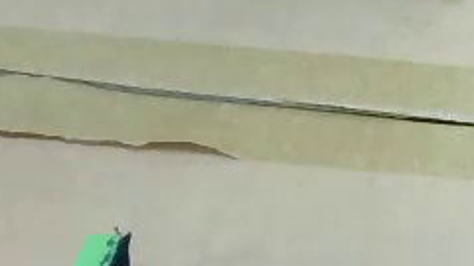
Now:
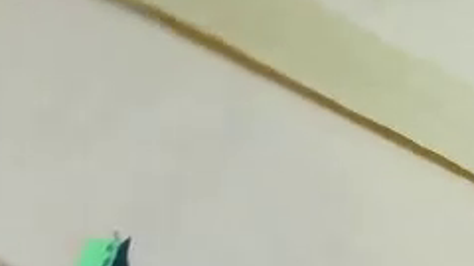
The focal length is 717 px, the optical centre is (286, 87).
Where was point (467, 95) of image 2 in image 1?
out of view
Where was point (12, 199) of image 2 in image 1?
out of view
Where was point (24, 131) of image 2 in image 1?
out of view
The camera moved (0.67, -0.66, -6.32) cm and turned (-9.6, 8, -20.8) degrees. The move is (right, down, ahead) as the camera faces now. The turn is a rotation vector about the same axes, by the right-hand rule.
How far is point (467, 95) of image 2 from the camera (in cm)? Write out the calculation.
Match in image 1: out of view, so can't triangulate
Depth ≈ 28.6 cm
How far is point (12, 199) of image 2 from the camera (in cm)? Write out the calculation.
Match in image 1: out of view, so can't triangulate
Depth ≈ 19.3 cm
